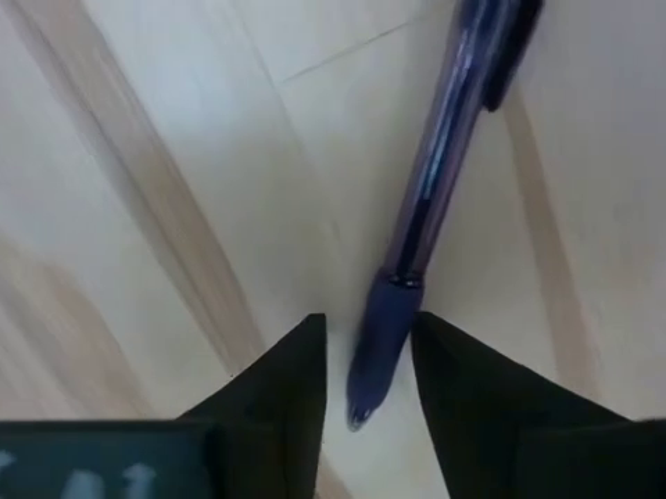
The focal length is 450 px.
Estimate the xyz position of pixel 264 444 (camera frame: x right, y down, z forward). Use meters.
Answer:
(-0.007, 0.021, 0.047)

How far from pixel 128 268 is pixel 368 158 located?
61 millimetres

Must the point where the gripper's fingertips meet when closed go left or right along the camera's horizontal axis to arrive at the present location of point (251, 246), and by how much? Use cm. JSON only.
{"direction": "left", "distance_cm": 2.7}

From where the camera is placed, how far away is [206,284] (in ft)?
0.346

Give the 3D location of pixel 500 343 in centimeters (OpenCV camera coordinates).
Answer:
(4.0, 2.2, 10.7)

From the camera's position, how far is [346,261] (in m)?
0.101

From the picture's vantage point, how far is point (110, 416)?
12.2 cm

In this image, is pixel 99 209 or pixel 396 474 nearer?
pixel 99 209

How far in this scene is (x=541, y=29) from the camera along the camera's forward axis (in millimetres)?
82

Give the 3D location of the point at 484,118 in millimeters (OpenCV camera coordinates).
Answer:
(30, -26, 88)

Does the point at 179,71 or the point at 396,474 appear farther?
the point at 396,474

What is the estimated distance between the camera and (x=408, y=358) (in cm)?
11.0

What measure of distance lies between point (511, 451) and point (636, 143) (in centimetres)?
6.6

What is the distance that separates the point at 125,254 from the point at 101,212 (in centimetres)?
1.1

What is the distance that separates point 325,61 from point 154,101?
1.40 inches

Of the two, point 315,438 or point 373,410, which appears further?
point 373,410

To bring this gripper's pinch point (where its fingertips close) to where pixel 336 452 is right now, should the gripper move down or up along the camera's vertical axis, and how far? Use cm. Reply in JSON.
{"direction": "down", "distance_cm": 3.6}

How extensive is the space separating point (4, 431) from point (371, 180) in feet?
0.244

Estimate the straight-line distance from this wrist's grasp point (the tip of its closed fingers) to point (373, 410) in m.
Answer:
0.021

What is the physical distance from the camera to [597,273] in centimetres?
9.9

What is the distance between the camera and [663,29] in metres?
0.081

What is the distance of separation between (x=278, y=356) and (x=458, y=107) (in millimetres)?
56

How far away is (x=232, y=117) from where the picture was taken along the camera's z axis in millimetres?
91

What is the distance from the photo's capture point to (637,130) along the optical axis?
8.7 centimetres

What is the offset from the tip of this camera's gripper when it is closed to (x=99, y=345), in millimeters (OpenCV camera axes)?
(-69, 5, 4)
